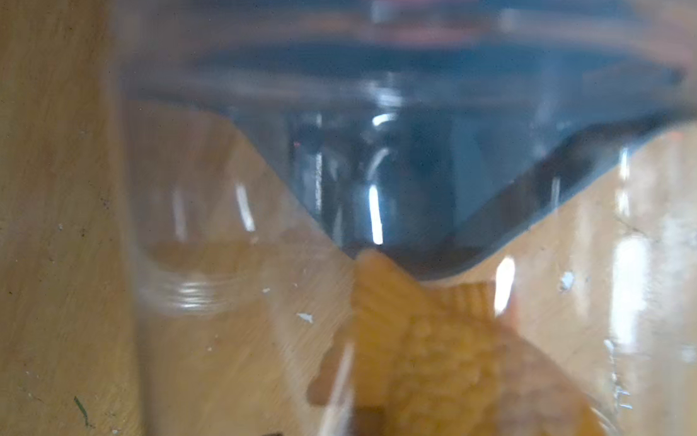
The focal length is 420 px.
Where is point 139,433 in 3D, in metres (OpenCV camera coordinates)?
(-0.110, 0.109, 0.250)

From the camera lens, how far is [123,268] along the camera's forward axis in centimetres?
20.7

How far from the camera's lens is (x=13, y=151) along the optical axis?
204 millimetres

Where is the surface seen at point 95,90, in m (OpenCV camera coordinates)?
(-0.092, -0.044, 0.175)

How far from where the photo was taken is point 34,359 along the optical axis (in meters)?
0.26

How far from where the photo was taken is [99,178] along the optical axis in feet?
0.63

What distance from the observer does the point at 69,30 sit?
17.0 cm

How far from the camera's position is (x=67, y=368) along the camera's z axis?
0.830ft

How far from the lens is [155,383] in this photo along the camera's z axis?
0.22 m

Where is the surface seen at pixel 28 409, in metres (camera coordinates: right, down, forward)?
(-0.185, 0.106, 0.284)

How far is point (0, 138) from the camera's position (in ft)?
0.67

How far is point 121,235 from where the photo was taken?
199 millimetres
